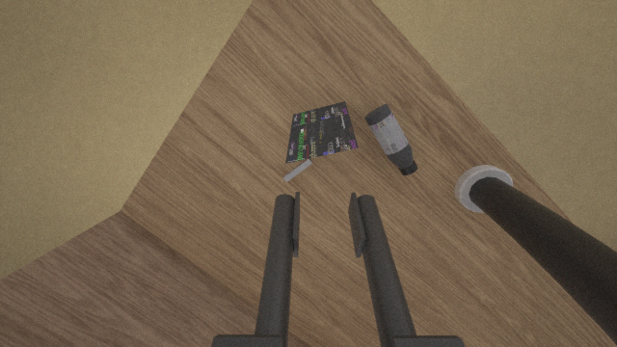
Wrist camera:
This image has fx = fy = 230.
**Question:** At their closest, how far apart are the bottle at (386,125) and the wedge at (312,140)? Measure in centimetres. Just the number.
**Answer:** 2.6

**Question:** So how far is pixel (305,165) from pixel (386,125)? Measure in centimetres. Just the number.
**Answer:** 16.5

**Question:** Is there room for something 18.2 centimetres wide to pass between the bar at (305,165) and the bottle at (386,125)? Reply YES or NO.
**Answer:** NO

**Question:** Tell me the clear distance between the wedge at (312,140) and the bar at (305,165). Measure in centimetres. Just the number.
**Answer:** 3.6

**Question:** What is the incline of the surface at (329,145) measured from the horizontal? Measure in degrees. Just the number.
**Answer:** 71

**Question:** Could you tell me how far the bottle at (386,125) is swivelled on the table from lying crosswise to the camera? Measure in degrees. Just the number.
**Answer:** 56

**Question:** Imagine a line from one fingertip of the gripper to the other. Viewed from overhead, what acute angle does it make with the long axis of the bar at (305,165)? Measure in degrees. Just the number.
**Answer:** 40

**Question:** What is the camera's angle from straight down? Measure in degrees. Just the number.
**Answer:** 21

